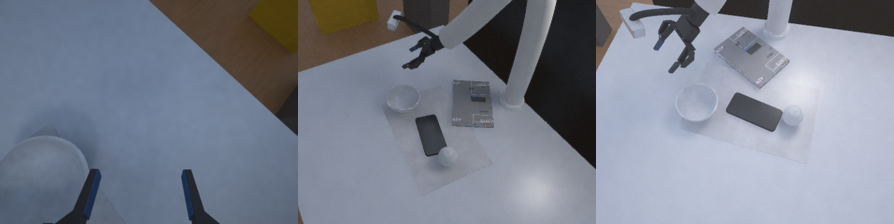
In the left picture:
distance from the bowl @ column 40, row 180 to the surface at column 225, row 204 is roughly 29.3 cm
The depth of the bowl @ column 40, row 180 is 20.3 cm.
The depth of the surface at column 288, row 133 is 26.7 cm.
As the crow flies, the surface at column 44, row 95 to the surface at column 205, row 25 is 130.7 cm.
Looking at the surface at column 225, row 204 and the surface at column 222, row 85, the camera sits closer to the surface at column 225, row 204.
